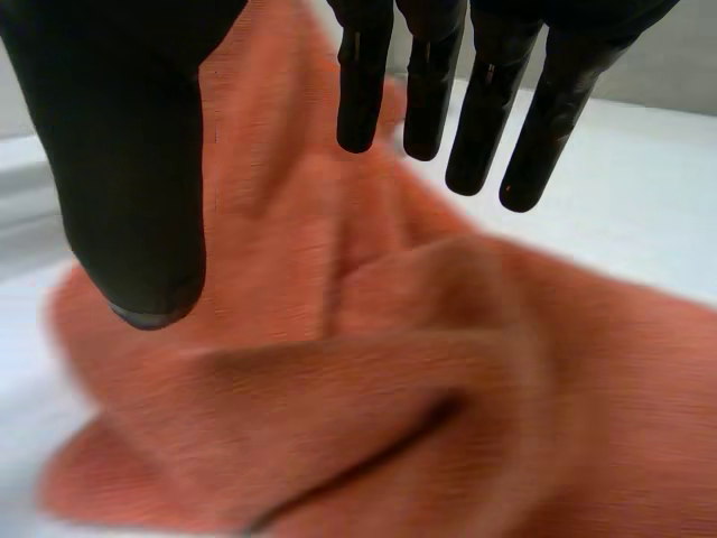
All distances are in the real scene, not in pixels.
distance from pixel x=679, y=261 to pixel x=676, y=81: 48 cm.
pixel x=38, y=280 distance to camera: 31 cm.
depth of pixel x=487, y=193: 38 cm.
